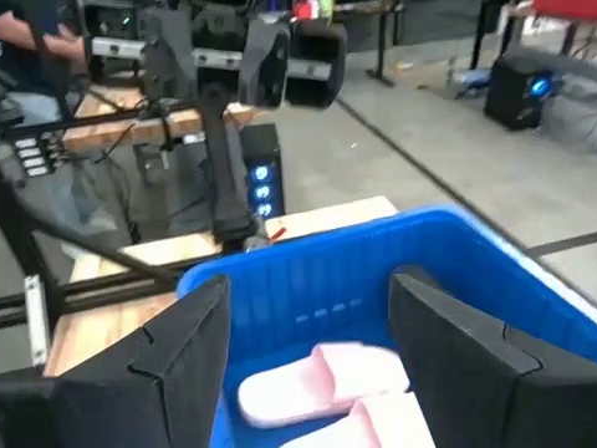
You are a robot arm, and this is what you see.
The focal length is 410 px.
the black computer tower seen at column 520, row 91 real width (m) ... 0.45
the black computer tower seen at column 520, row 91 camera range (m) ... 3.17
